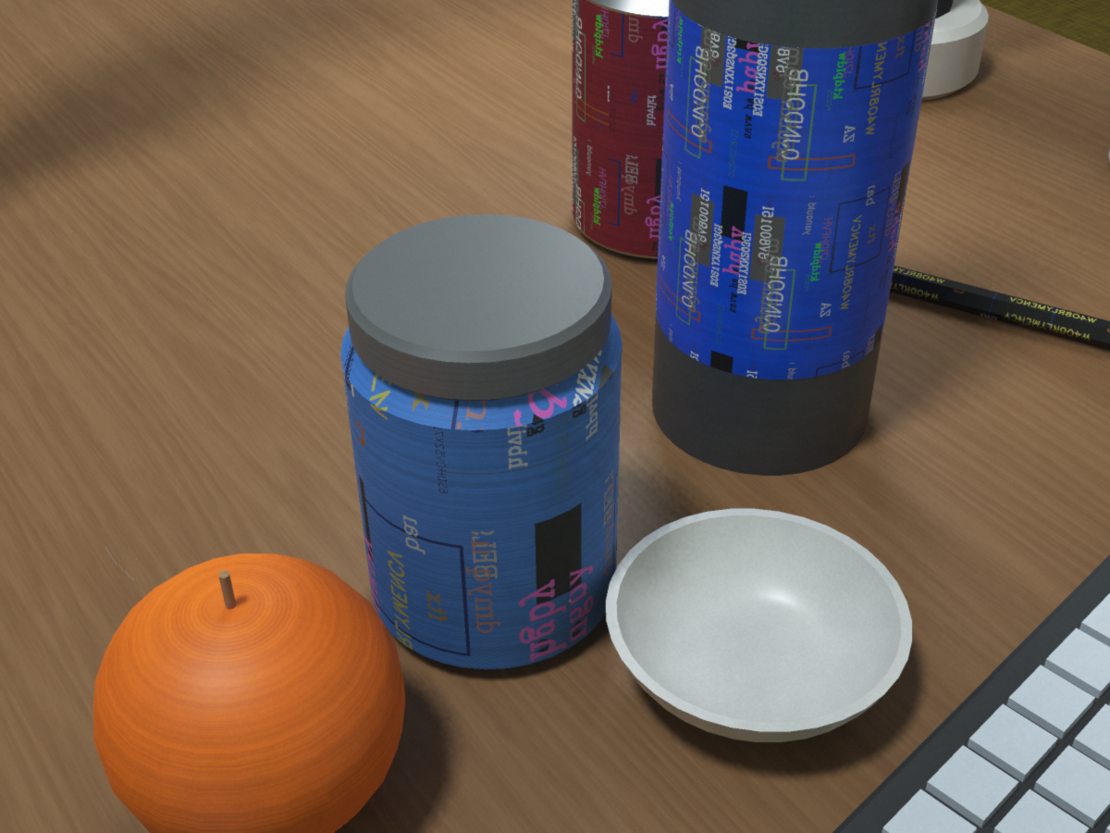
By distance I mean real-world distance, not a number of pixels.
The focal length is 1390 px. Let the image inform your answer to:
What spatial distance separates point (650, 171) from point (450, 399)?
0.231 meters

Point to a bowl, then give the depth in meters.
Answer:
(758, 624), 0.404 meters

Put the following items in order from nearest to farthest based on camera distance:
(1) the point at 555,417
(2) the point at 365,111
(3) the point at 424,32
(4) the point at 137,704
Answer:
(4) the point at 137,704
(1) the point at 555,417
(2) the point at 365,111
(3) the point at 424,32

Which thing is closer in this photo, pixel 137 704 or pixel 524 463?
pixel 137 704

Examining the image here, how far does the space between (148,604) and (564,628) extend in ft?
0.382

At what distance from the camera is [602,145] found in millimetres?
542

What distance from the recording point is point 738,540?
413 mm

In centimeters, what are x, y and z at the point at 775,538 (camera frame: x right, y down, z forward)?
(6.5, 3.6, 41.1)

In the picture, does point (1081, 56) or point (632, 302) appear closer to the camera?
point (632, 302)

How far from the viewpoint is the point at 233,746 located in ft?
1.005

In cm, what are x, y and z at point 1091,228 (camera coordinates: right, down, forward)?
(22.7, -7.9, 58.5)

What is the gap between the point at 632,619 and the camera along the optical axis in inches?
15.38

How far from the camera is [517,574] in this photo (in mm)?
368

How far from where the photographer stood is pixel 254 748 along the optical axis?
1.009 feet

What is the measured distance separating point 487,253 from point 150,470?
0.559 feet

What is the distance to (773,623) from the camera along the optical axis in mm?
405

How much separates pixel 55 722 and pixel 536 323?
0.584 ft

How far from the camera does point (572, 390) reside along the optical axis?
0.343m
